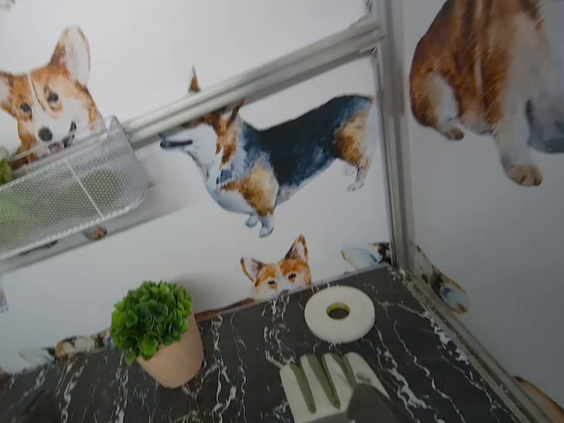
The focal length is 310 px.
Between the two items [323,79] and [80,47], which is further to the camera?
[323,79]

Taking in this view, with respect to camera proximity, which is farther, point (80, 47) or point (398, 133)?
point (398, 133)

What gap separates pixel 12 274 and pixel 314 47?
0.723m

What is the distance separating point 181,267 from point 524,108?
0.564 m

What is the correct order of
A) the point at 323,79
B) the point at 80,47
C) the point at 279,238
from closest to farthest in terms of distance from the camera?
1. the point at 80,47
2. the point at 323,79
3. the point at 279,238

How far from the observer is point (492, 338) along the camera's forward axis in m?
0.552

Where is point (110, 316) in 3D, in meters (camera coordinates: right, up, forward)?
(-0.402, -0.232, 0.657)

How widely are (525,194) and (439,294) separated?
0.301 metres

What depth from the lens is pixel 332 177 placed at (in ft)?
2.106

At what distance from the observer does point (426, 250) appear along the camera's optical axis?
66.3cm

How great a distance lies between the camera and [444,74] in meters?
0.475

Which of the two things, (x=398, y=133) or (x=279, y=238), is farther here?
(x=279, y=238)

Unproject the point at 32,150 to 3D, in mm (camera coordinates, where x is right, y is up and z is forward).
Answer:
(-439, 104, 471)

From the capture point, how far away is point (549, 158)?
0.375 meters

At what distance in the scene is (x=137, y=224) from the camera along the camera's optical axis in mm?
586

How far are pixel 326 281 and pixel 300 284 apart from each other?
5.6 centimetres

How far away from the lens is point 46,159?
1.538 ft

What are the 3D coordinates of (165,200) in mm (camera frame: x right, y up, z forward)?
(-229, 21, 581)

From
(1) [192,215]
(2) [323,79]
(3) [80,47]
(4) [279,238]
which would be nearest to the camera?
(3) [80,47]

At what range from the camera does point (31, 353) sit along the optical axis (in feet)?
2.121

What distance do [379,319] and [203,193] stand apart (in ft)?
1.249

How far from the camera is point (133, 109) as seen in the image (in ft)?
1.630

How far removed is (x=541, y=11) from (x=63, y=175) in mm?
547
